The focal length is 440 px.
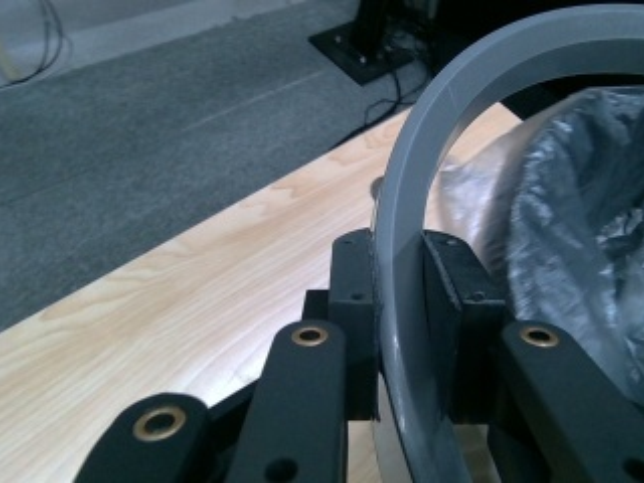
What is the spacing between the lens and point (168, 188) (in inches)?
48.63

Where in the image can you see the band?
(405, 302)

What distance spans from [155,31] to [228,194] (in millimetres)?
756

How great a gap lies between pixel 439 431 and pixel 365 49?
1697 mm

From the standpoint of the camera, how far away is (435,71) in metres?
1.624

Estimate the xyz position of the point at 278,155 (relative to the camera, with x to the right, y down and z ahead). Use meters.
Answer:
(-0.128, -0.260, 1.339)

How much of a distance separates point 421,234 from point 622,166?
0.565 feet

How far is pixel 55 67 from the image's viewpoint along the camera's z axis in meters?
1.413

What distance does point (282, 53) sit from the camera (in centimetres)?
159.1

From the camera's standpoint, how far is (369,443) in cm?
35.1

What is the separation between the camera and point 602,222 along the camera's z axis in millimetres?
233

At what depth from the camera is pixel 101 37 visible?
1.514m

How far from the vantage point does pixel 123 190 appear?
3.981ft

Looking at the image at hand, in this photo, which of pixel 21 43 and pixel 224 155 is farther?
pixel 21 43

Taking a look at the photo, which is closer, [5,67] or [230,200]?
[230,200]

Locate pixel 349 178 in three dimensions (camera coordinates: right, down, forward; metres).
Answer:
(0.031, -0.072, 0.491)

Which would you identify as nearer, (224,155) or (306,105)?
(224,155)

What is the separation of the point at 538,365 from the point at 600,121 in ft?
0.561
